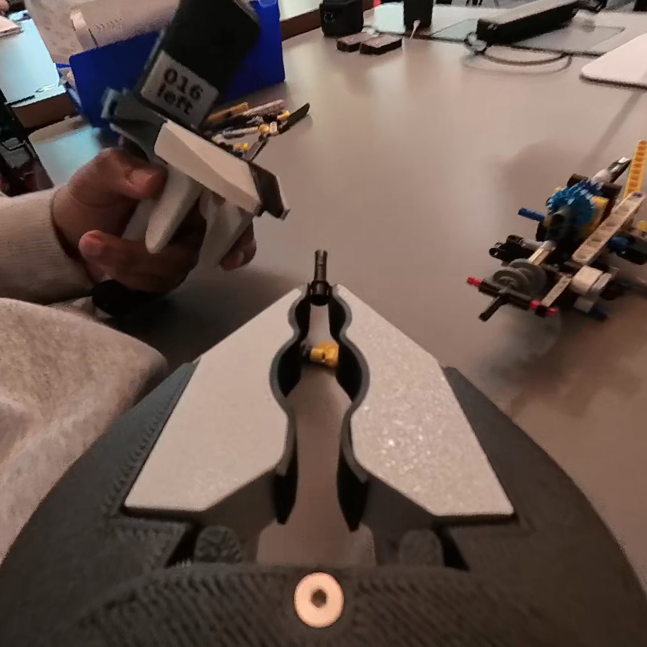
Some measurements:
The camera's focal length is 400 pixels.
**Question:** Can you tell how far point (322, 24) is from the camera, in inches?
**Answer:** 29.3 inches

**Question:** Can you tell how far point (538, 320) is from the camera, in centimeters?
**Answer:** 22.2 centimeters

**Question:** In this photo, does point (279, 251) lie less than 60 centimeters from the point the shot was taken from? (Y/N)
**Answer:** Y

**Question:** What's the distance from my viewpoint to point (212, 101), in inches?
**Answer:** 10.4 inches

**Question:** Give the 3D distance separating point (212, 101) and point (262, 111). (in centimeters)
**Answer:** 27.6 centimeters

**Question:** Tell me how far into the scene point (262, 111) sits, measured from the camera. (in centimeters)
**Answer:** 51.2 centimeters

